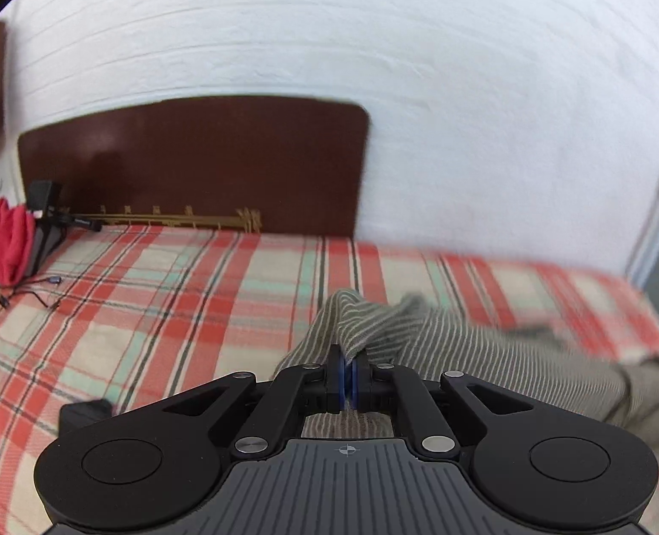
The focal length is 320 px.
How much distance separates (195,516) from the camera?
3.8 cm

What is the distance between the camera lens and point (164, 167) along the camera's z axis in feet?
1.57

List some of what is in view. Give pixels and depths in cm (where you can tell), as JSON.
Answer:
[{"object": "red-and-mint plaid bedspread", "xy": [170, 320], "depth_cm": 35.5}, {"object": "grey white-striped cotton garment", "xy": [439, 345]}]

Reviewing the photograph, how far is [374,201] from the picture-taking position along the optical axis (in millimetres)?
526

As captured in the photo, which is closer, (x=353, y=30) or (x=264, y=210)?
(x=353, y=30)

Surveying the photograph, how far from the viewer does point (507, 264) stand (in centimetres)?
51.1

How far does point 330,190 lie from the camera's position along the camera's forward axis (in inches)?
19.77

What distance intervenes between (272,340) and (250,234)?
0.24 m

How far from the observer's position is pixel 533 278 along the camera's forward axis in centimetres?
47.8

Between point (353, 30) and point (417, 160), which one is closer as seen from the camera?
point (353, 30)

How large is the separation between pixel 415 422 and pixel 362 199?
1.586 ft

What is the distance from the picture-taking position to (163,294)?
1.284 ft

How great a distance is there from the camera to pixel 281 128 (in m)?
0.45

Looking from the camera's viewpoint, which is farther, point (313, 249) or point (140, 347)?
point (313, 249)

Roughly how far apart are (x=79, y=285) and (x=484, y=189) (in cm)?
70.0

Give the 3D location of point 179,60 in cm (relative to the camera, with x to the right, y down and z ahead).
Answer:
(-24.5, -33.5, 38.9)

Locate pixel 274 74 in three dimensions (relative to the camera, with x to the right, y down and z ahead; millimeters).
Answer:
(-86, -293, 412)

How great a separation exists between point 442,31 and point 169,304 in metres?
0.56
